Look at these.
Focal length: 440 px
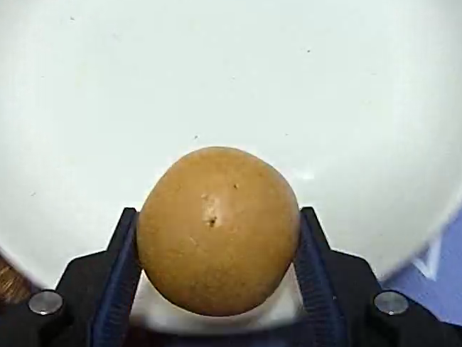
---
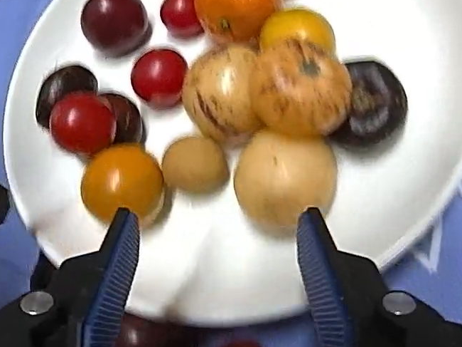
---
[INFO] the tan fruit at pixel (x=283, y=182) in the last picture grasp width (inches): 1.7
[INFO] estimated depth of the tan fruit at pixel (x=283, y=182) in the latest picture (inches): 6.6
